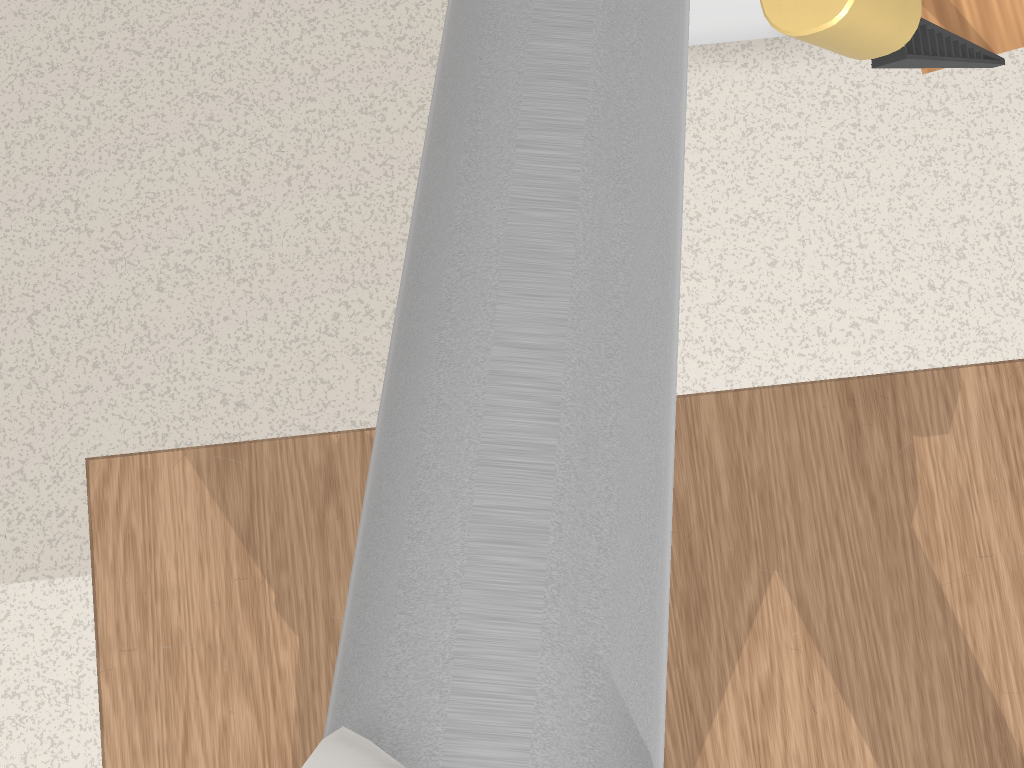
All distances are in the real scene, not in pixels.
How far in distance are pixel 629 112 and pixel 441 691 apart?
0.151 m

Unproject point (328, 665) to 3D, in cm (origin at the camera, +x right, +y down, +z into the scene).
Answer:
(-9.2, 14.1, 97.5)

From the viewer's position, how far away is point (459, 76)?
42.5cm

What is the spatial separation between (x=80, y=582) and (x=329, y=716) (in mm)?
1633

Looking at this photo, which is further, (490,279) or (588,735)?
(490,279)

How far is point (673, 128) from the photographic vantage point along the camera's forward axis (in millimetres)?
423

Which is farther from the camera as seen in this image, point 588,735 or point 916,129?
point 916,129

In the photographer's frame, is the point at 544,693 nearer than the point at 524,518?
Yes

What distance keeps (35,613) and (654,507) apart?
1640mm

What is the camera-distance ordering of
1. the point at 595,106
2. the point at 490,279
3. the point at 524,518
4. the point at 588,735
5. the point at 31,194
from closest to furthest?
the point at 588,735 → the point at 524,518 → the point at 490,279 → the point at 595,106 → the point at 31,194

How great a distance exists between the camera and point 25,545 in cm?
192.1

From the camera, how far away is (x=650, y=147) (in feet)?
1.344

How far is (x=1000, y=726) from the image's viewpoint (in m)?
0.970

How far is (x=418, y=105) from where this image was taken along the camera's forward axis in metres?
2.047

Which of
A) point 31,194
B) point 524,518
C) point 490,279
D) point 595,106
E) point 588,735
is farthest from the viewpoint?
point 31,194

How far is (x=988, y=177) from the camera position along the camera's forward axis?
2032 millimetres

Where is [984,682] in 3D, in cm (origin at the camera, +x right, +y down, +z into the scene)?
(23.7, 15.0, 97.6)

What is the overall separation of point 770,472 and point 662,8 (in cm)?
58.3

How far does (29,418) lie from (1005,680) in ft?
4.029

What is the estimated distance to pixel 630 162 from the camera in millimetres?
400

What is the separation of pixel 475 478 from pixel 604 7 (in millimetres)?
137

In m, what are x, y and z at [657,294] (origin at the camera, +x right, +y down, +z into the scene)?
(0.029, -0.018, 0.386)

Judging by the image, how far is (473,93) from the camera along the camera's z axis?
41.4 centimetres
